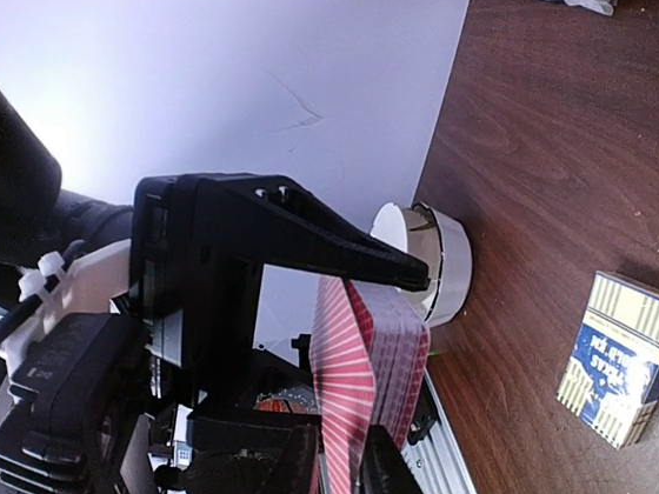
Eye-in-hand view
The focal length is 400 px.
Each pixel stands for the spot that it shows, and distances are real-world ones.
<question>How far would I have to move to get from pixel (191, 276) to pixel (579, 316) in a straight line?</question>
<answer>~251 mm</answer>
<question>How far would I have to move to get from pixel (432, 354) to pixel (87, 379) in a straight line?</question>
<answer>~422 mm</answer>
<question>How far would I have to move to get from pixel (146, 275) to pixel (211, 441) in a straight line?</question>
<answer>~69 mm</answer>
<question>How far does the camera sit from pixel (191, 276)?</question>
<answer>~129 mm</answer>
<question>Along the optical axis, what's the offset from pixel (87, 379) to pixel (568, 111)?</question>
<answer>~187 mm</answer>
